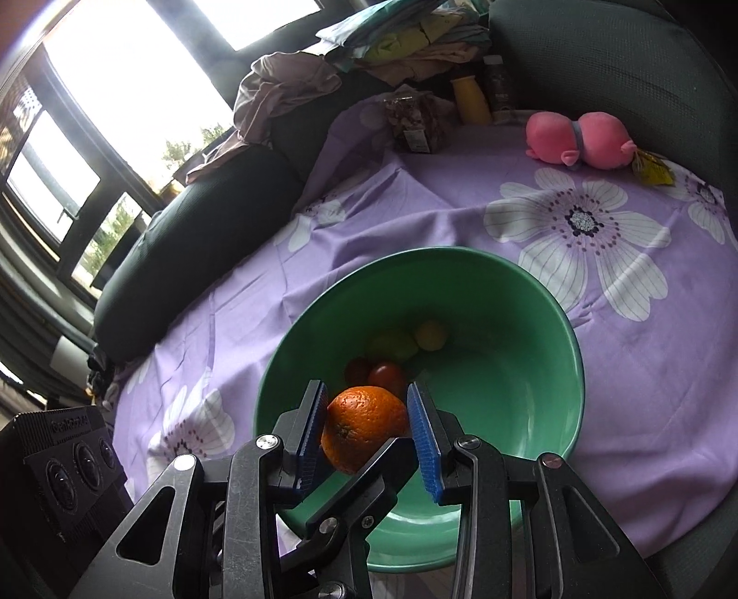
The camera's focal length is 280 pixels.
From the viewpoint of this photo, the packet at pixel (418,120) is 0.406 m away.
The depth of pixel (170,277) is 0.540 m.
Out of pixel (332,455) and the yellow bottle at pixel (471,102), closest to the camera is pixel (332,455).
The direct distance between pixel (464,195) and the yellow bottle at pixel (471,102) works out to 0.309 m.
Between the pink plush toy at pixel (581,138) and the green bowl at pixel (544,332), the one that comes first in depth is the green bowl.
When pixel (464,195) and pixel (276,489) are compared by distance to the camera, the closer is pixel (276,489).
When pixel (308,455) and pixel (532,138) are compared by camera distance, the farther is pixel (532,138).
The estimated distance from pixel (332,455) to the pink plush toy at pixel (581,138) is 0.457 m.
